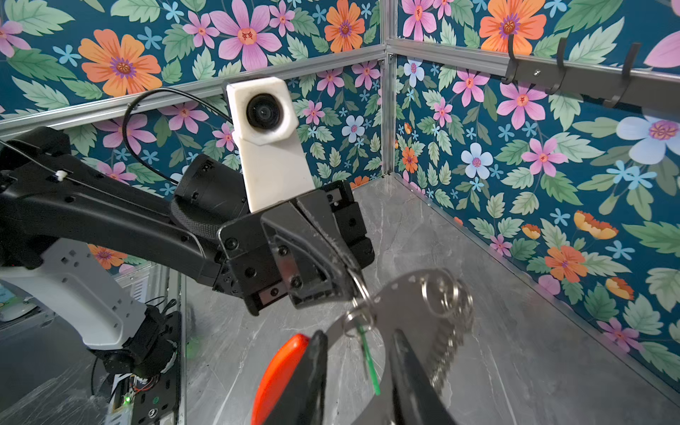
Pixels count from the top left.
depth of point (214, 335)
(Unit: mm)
~518 mm.
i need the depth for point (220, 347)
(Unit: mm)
~497 mm.
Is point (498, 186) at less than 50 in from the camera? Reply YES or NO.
YES.
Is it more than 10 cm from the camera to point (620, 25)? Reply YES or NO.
YES.
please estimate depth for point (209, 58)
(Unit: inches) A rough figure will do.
~21 in.
